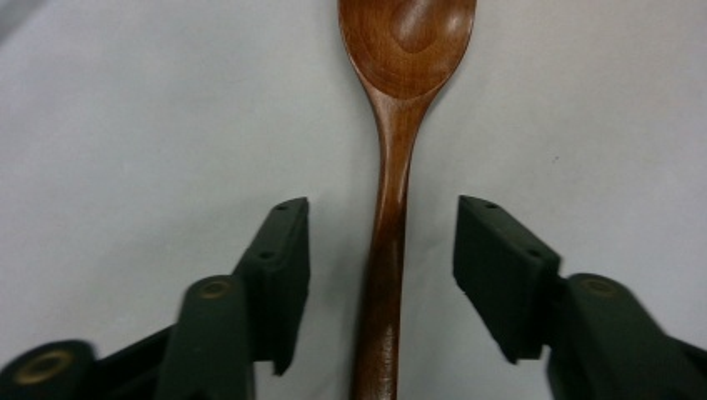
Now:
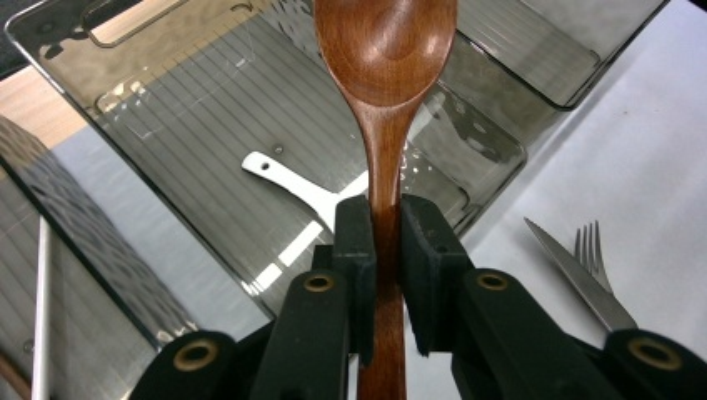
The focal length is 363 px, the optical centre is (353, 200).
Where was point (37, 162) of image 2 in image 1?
out of view
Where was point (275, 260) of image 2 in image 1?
out of view
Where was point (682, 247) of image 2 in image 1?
out of view
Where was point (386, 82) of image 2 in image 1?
moved
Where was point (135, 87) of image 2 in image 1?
out of view
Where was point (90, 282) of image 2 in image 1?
out of view
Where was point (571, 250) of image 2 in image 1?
out of view
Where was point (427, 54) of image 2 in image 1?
moved
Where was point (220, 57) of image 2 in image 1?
out of view
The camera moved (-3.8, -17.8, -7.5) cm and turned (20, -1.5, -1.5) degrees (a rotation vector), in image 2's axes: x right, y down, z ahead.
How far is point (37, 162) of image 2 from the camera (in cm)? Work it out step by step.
Same point in image 1: out of view, so can't triangulate
Depth ≈ 21.1 cm
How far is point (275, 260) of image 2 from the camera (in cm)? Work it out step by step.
Same point in image 1: out of view, so can't triangulate
Depth ≈ 23.9 cm
